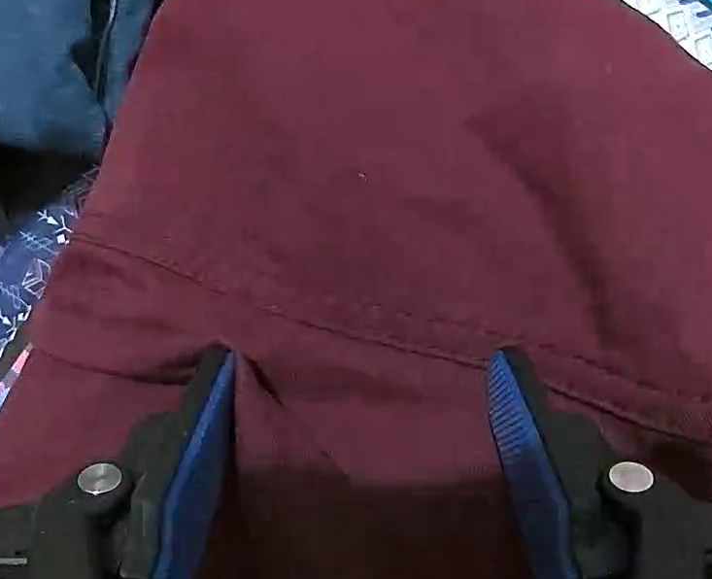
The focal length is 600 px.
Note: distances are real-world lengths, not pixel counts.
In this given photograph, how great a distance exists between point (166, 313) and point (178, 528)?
6.2 centimetres

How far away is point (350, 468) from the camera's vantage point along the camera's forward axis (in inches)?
4.56

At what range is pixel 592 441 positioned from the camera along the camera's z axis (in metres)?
0.09

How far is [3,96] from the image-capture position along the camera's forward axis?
0.619 feet

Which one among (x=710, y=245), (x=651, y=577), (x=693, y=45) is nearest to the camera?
(x=651, y=577)

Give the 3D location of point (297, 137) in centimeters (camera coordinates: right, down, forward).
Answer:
(-1.3, -3.3, 12.8)

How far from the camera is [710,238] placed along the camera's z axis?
0.378ft

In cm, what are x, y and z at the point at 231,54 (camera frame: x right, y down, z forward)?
(-3.0, -5.6, 13.4)

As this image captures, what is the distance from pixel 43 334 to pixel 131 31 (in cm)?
13.2

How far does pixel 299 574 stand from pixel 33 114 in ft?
0.59

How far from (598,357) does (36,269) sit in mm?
224

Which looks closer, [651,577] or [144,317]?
[651,577]

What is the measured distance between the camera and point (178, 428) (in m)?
0.09

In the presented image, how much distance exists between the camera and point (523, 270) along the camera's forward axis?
12.1 centimetres

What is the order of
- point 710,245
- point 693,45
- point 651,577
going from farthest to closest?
point 693,45
point 710,245
point 651,577

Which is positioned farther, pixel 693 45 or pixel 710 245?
pixel 693 45

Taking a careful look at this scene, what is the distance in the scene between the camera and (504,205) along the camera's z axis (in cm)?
12.3

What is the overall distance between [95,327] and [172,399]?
0.03 meters

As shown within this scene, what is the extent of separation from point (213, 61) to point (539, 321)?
0.10 meters

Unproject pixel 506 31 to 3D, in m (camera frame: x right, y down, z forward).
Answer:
(0.036, -0.061, 0.130)

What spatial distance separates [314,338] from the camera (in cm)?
12.4

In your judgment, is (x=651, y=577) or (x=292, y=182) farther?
(x=292, y=182)

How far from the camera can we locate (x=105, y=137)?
0.653ft
